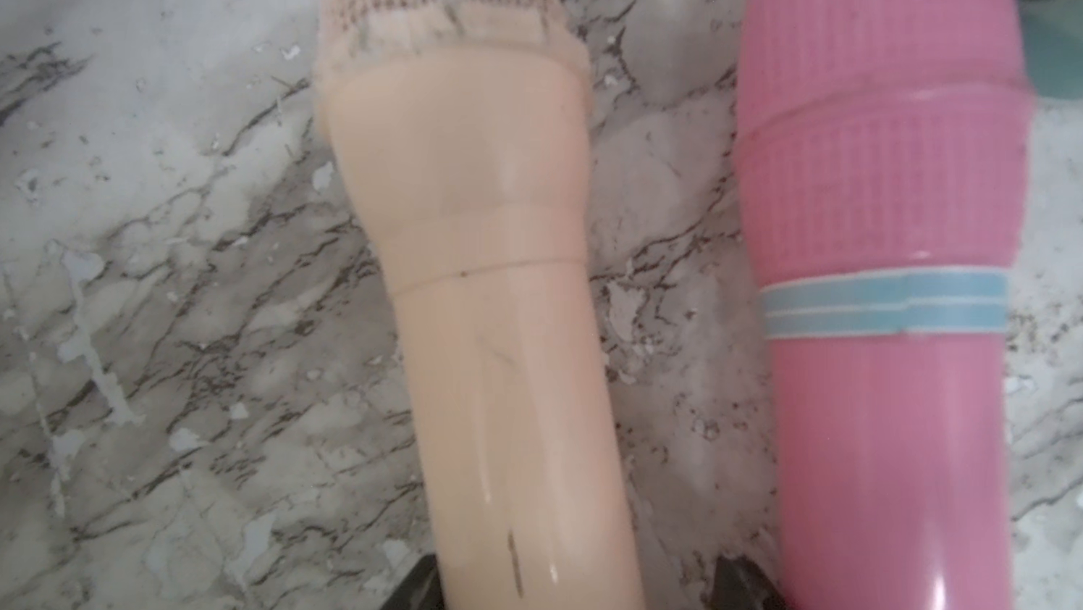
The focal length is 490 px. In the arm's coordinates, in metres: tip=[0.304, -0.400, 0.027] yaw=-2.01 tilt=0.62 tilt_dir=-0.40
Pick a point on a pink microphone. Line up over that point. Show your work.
Pink microphone: at (890, 311)
Where the gripper would land: (584, 559)
Gap right in the image ≈ 0.048 m
Gap up in the image ≈ 0.044 m
Image right, in the arm's axes = (cos(yaw), sin(yaw)) = (cos(-2.01), sin(-2.01)) = (-0.425, -0.905)
Image up, in the arm's axes = (-sin(yaw), cos(yaw)) = (0.905, -0.425)
Move = gap right * image right + gap up * image up = 0.048 * (-0.425, -0.905) + 0.044 * (0.905, -0.425) = (0.019, -0.062) m
New position = tip + move = (0.304, -0.400) + (0.019, -0.062) = (0.323, -0.462) m
Length of the move = sqrt(0.019^2 + (-0.062)^2) = 0.065 m
Already lined up (within 0.02 m)? 0.065 >= 0.02, so no
